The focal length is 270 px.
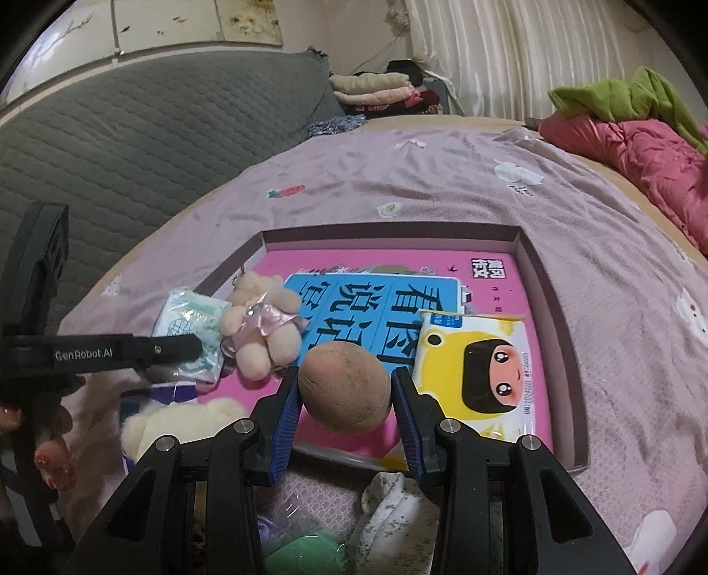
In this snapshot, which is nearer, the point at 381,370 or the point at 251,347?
the point at 381,370

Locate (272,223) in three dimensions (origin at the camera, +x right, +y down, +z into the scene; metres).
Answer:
(-0.116, -0.120, 0.388)

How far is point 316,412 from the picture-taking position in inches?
4.10

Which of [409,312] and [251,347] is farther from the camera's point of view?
[409,312]

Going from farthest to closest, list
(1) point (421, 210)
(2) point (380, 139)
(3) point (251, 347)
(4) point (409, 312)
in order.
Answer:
(2) point (380, 139), (1) point (421, 210), (4) point (409, 312), (3) point (251, 347)

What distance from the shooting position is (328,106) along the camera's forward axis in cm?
129.5

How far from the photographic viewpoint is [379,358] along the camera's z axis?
176mm

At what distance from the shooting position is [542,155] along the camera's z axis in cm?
43.2

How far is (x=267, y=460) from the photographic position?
0.212 feet

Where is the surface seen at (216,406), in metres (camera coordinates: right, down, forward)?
(-0.060, 0.047, 0.107)

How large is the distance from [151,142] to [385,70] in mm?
2349

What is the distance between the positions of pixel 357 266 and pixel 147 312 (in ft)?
0.858

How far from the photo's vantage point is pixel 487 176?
37.5 centimetres

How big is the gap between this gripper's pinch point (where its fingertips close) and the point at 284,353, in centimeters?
6.1

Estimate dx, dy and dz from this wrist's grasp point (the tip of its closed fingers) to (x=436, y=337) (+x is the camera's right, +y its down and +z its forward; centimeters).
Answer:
(5.2, -1.5, 3.0)

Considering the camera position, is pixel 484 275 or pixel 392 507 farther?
pixel 484 275

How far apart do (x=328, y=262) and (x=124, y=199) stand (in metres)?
0.598

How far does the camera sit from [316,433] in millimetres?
143

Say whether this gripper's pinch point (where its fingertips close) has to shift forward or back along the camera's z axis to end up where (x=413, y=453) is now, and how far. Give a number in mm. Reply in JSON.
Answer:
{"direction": "back", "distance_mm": 59}

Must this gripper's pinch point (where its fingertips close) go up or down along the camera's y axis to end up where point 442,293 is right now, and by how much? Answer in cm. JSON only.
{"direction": "up", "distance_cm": 4.4}

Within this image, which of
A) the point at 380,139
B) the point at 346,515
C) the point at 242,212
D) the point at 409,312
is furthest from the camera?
the point at 380,139

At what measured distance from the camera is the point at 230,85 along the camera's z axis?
70.4 cm

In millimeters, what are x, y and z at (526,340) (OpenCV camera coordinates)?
(114, 24, 147)

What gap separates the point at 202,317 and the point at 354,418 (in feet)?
0.507

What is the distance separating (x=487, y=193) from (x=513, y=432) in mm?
332

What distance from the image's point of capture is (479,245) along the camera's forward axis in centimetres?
24.7

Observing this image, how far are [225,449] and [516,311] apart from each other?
202 mm
